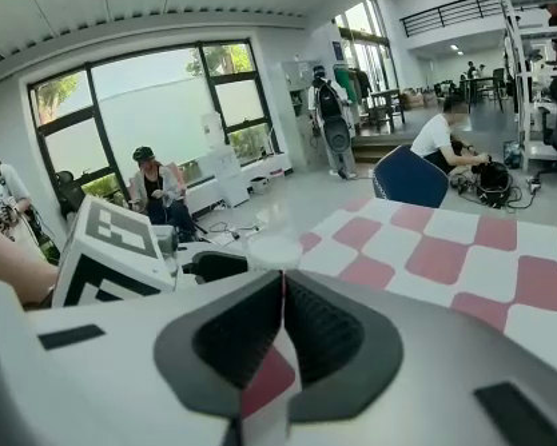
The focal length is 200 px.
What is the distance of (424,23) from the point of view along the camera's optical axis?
3317 mm

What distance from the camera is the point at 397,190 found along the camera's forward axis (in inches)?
21.15

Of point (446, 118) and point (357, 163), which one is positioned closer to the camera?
point (446, 118)

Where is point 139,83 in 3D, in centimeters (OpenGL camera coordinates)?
(-206.4, 188.7, -211.5)

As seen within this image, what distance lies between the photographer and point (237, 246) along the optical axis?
195.6 cm

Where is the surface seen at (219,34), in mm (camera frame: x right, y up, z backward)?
(-972, 2868, -2195)

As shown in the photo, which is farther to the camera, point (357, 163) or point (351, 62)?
point (351, 62)

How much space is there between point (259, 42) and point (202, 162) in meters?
2.301

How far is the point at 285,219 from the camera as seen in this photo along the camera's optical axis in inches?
86.66

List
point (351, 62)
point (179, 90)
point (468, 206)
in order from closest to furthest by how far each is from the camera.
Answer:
point (468, 206) → point (179, 90) → point (351, 62)

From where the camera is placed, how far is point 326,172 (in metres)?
3.048

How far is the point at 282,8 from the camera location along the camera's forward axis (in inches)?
86.44

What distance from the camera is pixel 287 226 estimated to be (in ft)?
6.759

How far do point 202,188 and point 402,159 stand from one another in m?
2.720

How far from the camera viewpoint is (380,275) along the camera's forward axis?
257 millimetres

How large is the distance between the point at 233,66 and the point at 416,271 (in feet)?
12.321

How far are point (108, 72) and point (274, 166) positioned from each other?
295.5 centimetres

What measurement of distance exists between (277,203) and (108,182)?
7.860 ft

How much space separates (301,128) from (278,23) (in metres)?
2.070

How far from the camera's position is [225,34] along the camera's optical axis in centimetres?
224.3

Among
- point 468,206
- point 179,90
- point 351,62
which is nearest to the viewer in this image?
point 468,206

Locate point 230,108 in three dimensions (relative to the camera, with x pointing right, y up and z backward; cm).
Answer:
(-82.8, 186.7, -294.2)
